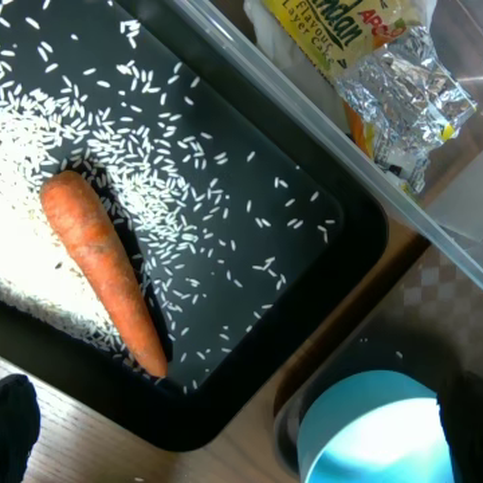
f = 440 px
Prompt: Along the gripper's forward direction, how far do the fingertips have left to the light-blue cup?
Response: About 14.6 centimeters.

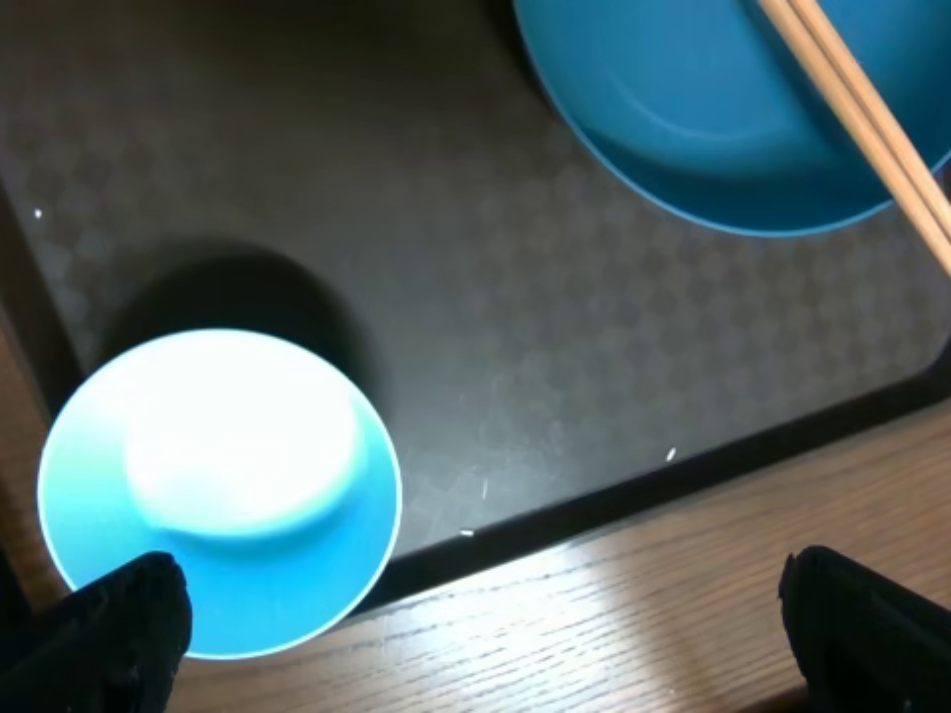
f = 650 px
Prompt: Along the gripper's forward direction, how far do the fingertips have left to the light-blue cup at pixel [218, 462]?
Response: About 14.4 centimeters.

